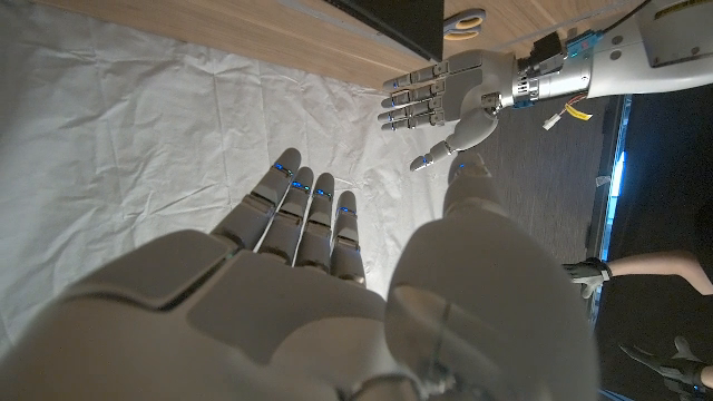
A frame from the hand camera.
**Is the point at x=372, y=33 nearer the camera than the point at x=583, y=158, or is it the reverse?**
point at x=372, y=33

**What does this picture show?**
A close view of a grey robot hand over a white, wrinkled cloth, with a second robot hand nearby, a pair of scissors on a wooden surface, and a person's gloved hands at the right.

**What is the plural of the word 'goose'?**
Geese

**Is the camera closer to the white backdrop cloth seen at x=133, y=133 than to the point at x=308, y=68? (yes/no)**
yes

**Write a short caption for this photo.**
Two robot hands reach over a wrinkled white cloth while a person in gloves is partly in view.

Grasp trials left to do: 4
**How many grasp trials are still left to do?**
There are 4 grasp trials left to do.

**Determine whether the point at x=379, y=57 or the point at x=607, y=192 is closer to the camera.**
point at x=379, y=57

